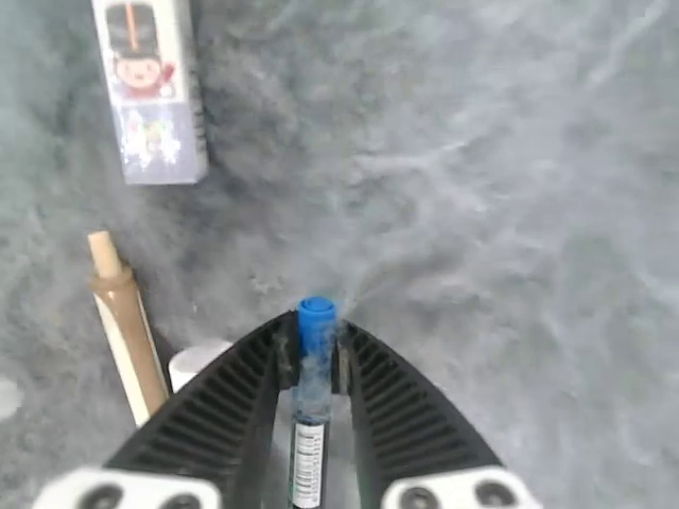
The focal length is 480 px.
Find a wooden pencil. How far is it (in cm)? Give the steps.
Location: (122, 319)
Edges: (106, 332), (146, 320)
Apparent size = sqrt((146 - 106)**2 + (332 - 320)**2) = 42 px
True size ~ 1.1 cm
Depth = focal length * true size / apparent size = 480 * 1.1 / 42 = 12.6 cm
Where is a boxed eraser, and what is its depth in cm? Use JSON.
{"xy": [150, 89], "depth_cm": 10.4}
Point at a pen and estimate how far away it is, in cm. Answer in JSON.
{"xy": [309, 407], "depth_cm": 12.5}
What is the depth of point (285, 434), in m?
0.14
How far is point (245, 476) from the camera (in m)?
0.09
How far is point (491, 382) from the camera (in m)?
0.14
